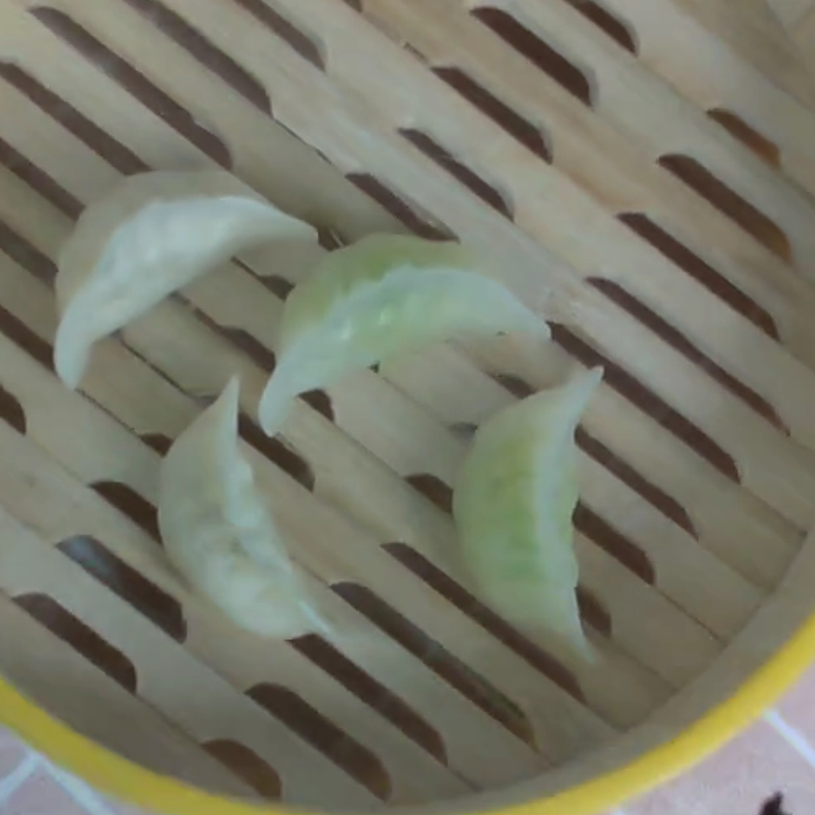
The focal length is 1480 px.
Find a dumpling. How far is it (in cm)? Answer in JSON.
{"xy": [519, 487], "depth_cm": 29.4}
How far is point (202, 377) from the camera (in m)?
0.306
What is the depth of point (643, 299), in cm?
31.1
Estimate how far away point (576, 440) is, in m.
0.308
